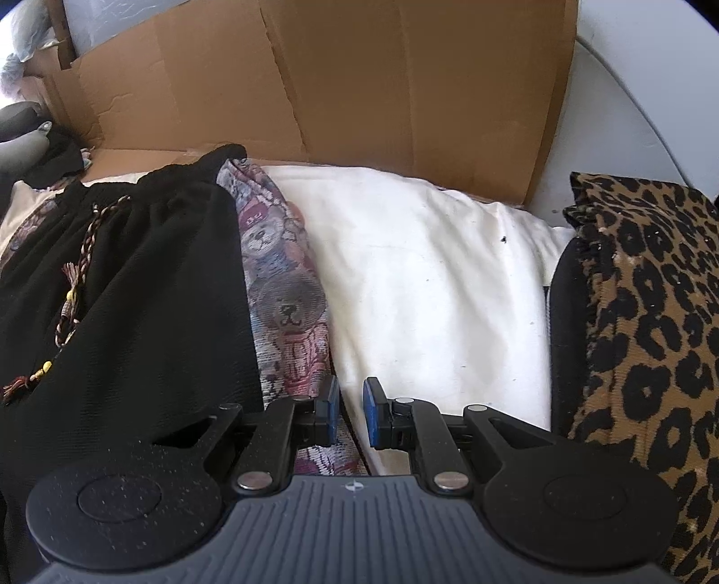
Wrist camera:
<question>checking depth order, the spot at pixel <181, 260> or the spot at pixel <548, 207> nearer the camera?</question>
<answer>It's the spot at pixel <181, 260>.</answer>
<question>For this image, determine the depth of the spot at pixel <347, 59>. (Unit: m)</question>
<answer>Roughly 0.218 meters from the viewpoint.</answer>
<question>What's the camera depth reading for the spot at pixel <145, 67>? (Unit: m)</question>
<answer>0.304 meters or so.</answer>
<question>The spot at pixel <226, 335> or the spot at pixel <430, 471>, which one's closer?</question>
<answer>The spot at pixel <430, 471> is nearer.</answer>
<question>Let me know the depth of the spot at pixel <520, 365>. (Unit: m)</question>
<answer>0.172 meters, roughly.</answer>
